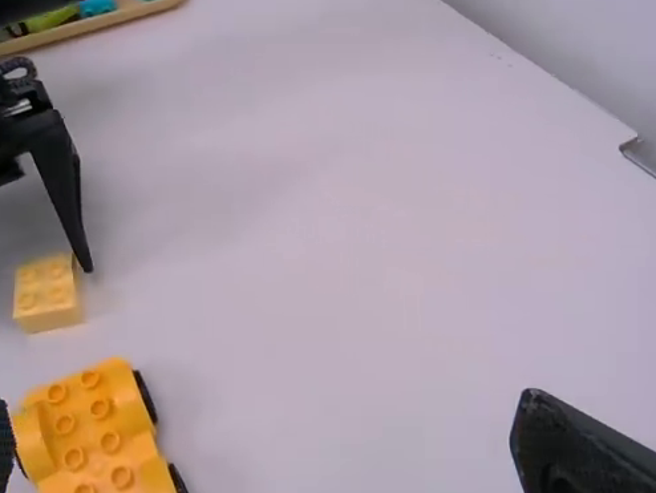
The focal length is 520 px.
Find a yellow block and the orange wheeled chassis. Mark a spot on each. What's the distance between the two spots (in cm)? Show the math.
Yellow block: pixel (47, 294), depth ≈ 27.4 cm
Orange wheeled chassis: pixel (106, 457), depth ≈ 22.5 cm
Offset in the image plane ≈ 7.9 cm
Depth offset = 27.4 − 22.5 = 4.9 cm
Total distance = √(offset in the image plane² + depth offset²) = √(7.9² + 4.9²) = 9.3 cm
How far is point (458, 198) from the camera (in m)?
0.342
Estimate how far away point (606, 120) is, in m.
0.391
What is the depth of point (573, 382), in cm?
26.6
